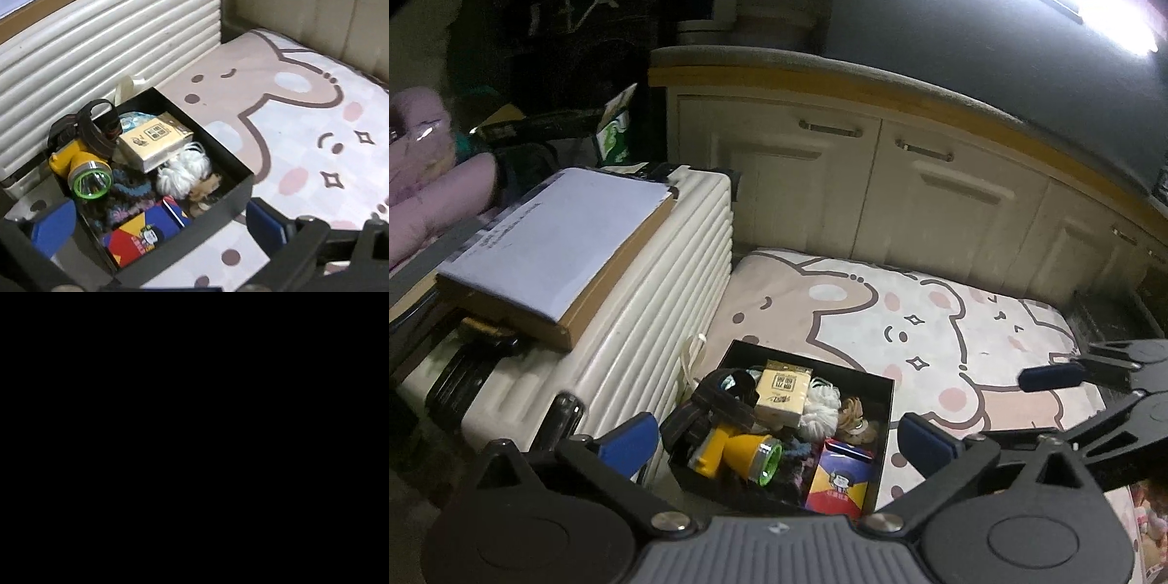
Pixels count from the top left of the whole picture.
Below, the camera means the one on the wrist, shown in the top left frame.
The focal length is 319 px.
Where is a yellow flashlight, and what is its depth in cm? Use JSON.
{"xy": [82, 169], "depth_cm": 32.5}
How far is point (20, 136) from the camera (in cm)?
39.6
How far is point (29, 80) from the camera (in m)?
0.37
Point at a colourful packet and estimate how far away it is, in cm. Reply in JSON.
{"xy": [144, 234], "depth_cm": 33.4}
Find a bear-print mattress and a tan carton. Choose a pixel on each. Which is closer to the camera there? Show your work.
Bear-print mattress: at (371, 135), depth ≈ 40.7 cm
Tan carton: at (155, 142), depth ≈ 36.8 cm
Compare the depths: 36.8 < 40.7
Closer to the camera: tan carton
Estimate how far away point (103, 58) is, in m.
0.43
